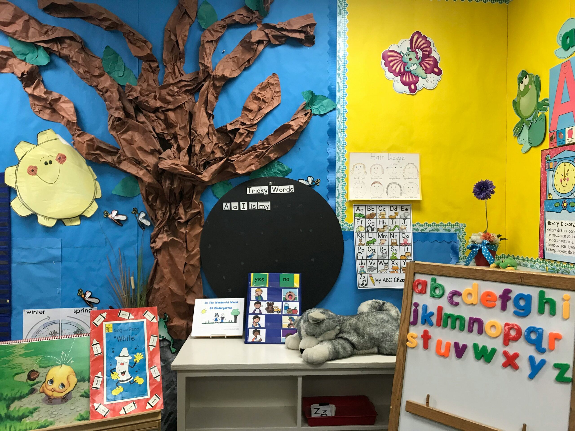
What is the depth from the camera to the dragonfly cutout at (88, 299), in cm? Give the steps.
Edges: (79, 288), (95, 304)
Physical size parallel to the image plane ≈ 11.9 cm
Size in the image = √((95 - 79)² + (304 - 288)²) = 23 px
Focal length ≈ 380 px
Distance = focal length × physical size / size in the image = 380 × 11.9 / 23 = 196.6 cm
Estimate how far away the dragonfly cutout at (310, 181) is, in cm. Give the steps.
Edges: (299, 178), (318, 185)
Physical size parallel to the image plane ≈ 11.1 cm
Size in the image = √((318 - 299)² + (185 - 178)²) = 20 px
Distance = focal length × physical size / size in the image = 380 × 11.1 / 20 = 210.9 cm
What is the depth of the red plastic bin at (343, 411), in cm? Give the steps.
Edges: (302, 411), (375, 409)
Physical size parallel to the image plane ≈ 35.3 cm
Size in the image = √((375 - 302)² + (411 - 409)²) = 73 px
Distance = focal length × physical size / size in the image = 380 × 35.3 / 73 = 183.8 cm
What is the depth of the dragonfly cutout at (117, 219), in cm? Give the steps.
Edges: (104, 210), (123, 221)
Physical size parallel to the image plane ≈ 11.6 cm
Size in the image = √((123 - 104)² + (221 - 210)²) = 22 px
Distance = focal length × physical size / size in the image = 380 × 11.6 / 22 = 200.4 cm
